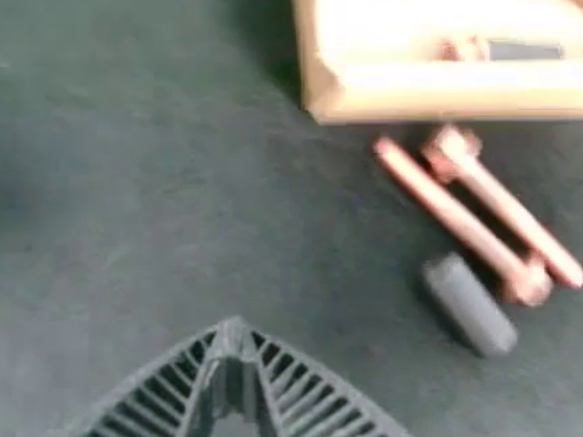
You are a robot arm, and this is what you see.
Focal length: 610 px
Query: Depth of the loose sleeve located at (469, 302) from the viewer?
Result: 204 mm.
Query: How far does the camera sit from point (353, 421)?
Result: Roughly 100 mm.
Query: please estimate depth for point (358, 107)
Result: Around 198 mm.
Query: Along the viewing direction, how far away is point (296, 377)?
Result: 112 mm, roughly.
